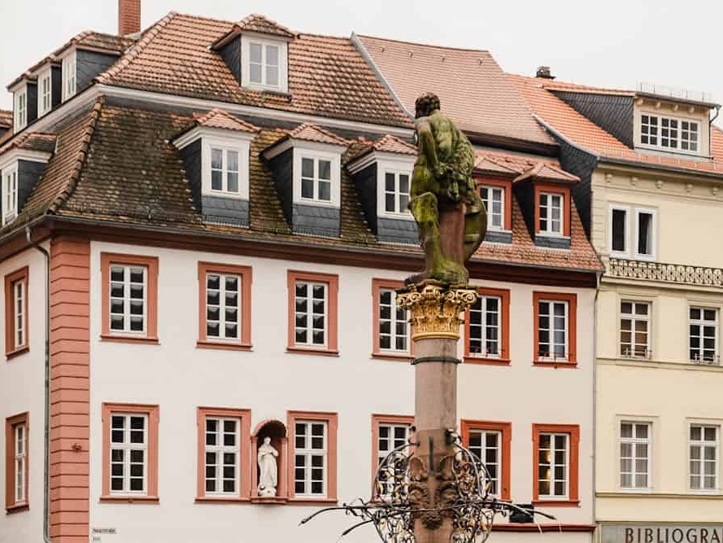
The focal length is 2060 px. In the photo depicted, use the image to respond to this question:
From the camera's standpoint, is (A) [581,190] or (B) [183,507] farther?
(A) [581,190]

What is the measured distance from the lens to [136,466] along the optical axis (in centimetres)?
4076

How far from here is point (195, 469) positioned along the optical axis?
41.4m

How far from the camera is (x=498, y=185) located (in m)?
47.0

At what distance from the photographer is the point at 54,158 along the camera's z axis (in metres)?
43.0

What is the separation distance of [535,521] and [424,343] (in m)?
27.5

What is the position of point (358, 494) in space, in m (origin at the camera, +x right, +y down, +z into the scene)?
(-0.07, 4.74, 43.78)

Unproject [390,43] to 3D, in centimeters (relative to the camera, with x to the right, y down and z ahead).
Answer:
(71, -554, 5006)

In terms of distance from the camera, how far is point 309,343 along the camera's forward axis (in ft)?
142

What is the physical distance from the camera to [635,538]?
47.6 meters

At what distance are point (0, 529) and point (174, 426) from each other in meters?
4.79

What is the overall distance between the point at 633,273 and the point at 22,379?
583 inches

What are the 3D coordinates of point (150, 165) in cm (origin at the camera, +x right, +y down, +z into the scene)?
(-434, -217, 4220)

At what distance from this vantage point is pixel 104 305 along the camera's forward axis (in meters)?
40.9

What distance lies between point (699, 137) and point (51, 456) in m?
18.8

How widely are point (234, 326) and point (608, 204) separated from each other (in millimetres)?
10534

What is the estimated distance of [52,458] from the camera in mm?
40480

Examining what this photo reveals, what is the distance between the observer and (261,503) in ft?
138

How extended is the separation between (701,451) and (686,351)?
241 centimetres
